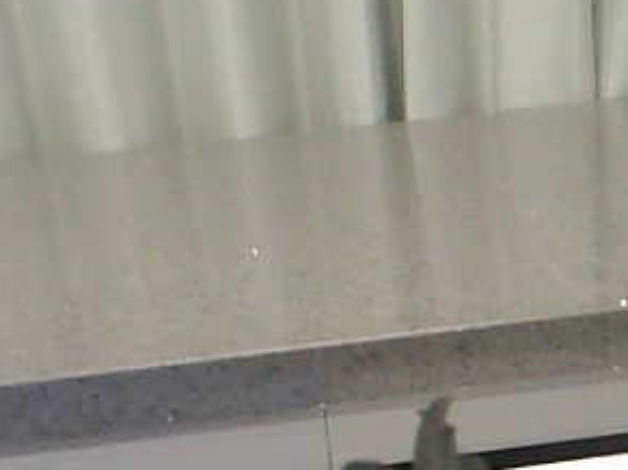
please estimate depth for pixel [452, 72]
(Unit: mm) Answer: About 1189 millimeters from the camera.
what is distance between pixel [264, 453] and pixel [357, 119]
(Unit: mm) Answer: The distance is about 630 millimeters.
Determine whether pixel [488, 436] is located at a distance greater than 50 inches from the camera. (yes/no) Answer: no
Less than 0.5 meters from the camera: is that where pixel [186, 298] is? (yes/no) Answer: no
